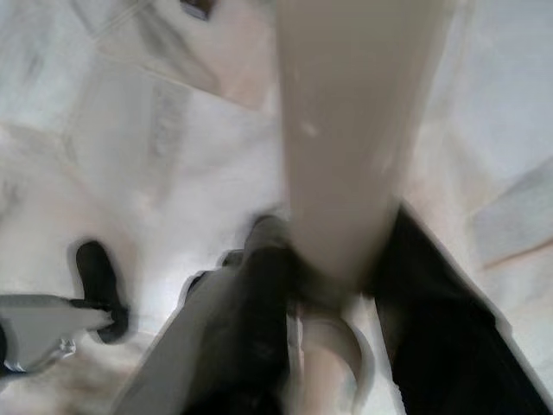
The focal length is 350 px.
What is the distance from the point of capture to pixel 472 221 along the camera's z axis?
2.113 feet

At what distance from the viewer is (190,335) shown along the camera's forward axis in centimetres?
8.1

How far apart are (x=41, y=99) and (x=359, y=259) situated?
2.463ft

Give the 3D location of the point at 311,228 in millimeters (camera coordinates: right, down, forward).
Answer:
(7, 5, 70)

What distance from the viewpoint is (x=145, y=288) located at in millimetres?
654

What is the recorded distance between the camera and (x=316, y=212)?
0.226 ft

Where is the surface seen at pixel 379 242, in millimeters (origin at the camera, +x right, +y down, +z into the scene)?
(20, 8, 69)

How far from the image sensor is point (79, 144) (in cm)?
64.1

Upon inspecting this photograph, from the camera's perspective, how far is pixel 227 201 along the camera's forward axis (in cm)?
63.4

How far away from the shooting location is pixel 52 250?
0.658m

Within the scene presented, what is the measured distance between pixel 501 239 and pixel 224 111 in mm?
557

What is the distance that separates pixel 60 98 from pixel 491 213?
81.5 cm

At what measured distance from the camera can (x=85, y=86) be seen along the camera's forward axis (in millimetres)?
633

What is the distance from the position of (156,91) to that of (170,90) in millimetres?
25

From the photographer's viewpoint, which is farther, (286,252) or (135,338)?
(135,338)

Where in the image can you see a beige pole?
[354, 130]

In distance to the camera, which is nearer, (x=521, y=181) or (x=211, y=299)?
(x=211, y=299)
